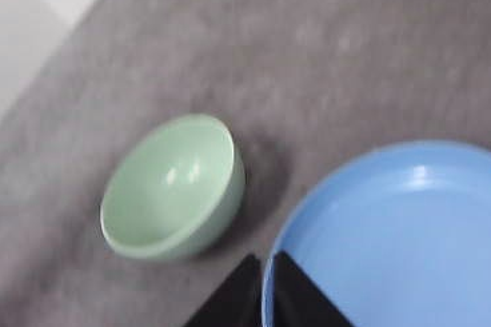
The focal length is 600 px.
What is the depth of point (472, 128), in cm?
44.8
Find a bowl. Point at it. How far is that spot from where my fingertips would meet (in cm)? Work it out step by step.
Where the fingertips would meet: pixel (269, 273), depth ≈ 12.3 cm
Bowl: pixel (174, 186), depth ≈ 56.4 cm
Ahead = object depth - fingertip depth = 56.4 - 12.3 = 44.1 cm
Right of the fingertips ≈ -8.6 cm
Down from the fingertips ≈ 2.4 cm
Total distance = √(ahead² + right² + down²) = √(44.1² + (-8.6)² + 2.4²) = 45.0 cm
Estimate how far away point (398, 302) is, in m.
0.390
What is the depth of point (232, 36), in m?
0.686
